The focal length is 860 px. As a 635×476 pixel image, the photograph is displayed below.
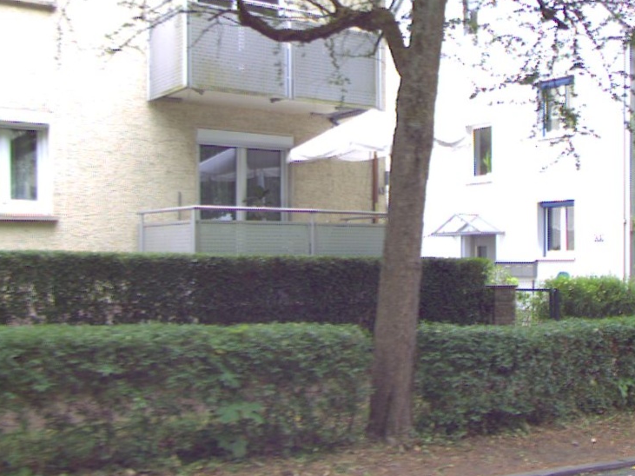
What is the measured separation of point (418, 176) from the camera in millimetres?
6977

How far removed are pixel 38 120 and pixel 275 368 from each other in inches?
292

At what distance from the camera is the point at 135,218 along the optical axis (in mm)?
12682

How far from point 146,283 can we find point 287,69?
4.61 meters

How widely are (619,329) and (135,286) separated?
5.17 metres

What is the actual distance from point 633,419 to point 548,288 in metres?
5.81

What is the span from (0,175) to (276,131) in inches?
178

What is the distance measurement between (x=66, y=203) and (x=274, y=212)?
3621 millimetres

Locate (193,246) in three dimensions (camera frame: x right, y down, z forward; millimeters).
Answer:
(-1459, 98, 10023)

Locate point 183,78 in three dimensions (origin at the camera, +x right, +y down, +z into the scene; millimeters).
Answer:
(-1848, -2114, 11855)

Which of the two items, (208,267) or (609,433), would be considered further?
(208,267)

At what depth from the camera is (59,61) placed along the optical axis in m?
12.1

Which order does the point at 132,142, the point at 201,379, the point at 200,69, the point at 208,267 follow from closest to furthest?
the point at 201,379
the point at 208,267
the point at 200,69
the point at 132,142

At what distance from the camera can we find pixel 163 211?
43.0ft

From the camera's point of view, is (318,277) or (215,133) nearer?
(318,277)

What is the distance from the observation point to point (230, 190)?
14051 mm

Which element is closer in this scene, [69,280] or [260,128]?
[69,280]

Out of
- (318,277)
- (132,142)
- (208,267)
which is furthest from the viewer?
(132,142)

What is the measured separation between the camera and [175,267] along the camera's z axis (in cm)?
983

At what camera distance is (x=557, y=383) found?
321 inches

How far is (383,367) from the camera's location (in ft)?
22.4

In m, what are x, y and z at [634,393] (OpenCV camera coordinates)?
(3.24, 1.53, 8.73)

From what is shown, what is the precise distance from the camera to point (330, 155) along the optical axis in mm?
14955
